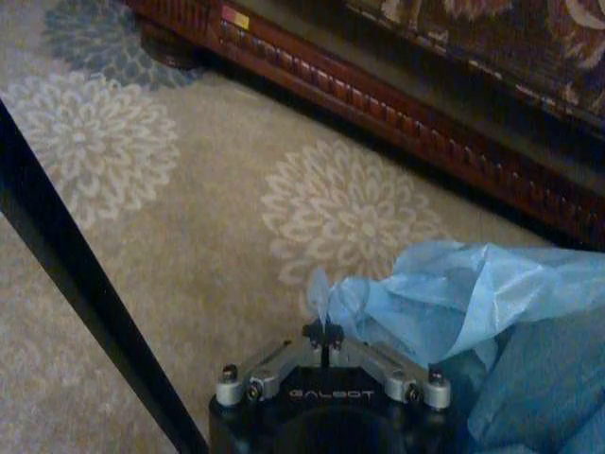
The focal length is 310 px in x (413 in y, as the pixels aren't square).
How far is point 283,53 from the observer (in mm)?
654

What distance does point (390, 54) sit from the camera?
0.62 metres

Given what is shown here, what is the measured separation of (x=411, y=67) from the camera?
62.7 cm

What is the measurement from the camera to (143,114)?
2.047ft

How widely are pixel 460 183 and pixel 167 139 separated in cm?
75.3

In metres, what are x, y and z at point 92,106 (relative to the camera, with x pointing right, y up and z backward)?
(-0.415, 0.180, -0.591)

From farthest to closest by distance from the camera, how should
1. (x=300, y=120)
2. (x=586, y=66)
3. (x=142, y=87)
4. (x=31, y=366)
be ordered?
(x=300, y=120)
(x=142, y=87)
(x=586, y=66)
(x=31, y=366)

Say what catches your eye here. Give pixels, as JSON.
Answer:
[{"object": "garbage bag", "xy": [455, 302]}]

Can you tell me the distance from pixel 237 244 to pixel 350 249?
0.715ft

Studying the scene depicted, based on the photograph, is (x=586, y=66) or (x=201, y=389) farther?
(x=586, y=66)

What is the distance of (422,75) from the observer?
632 mm

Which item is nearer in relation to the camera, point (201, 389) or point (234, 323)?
point (201, 389)

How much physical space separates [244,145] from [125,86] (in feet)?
0.88

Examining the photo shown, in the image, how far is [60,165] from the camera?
50.0 cm

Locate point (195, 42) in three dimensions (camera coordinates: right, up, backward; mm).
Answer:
(-245, 311, -673)

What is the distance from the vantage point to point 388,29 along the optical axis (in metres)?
0.53

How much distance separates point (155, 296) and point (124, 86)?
40.7cm

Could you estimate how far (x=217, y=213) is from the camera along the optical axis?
0.55 metres
